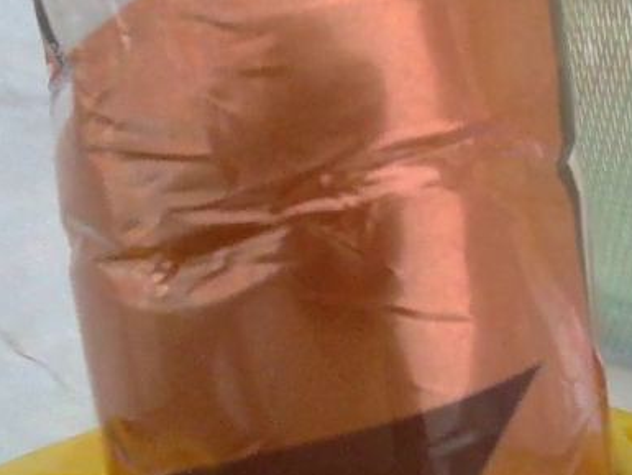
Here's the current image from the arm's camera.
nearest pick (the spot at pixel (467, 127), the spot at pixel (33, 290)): The spot at pixel (467, 127).
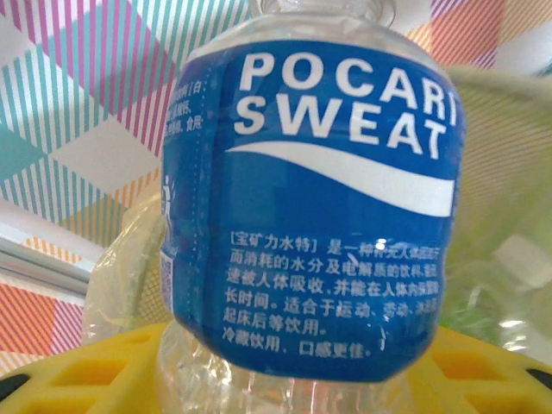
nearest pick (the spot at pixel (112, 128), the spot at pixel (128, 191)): The spot at pixel (112, 128).
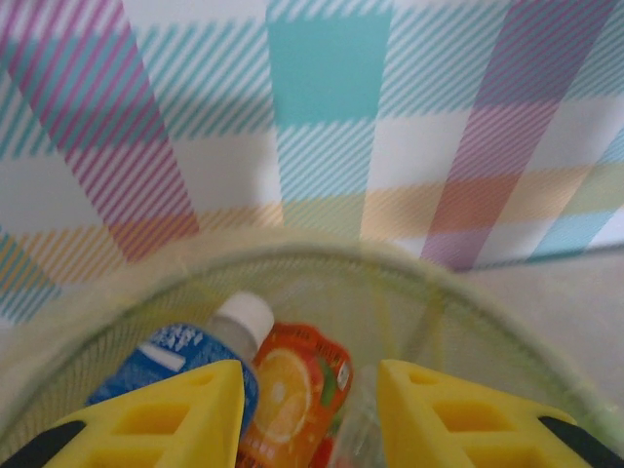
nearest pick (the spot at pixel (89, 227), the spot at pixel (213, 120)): The spot at pixel (213, 120).
